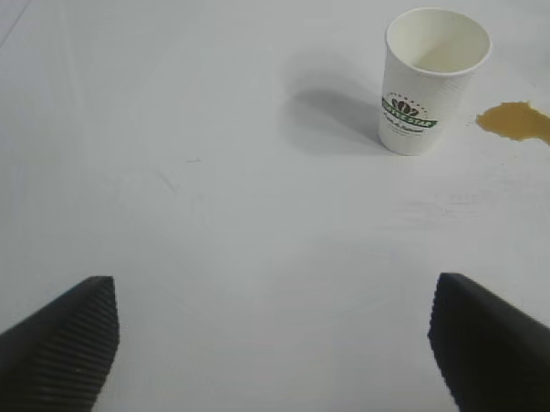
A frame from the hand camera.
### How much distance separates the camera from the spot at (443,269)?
About 40.7 cm.

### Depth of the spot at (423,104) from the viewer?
About 39.7 cm.

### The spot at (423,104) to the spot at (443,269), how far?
About 14.2 cm.

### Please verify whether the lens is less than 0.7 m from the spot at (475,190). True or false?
True.

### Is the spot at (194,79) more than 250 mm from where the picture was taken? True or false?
True.

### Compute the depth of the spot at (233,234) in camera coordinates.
About 43.3 cm.

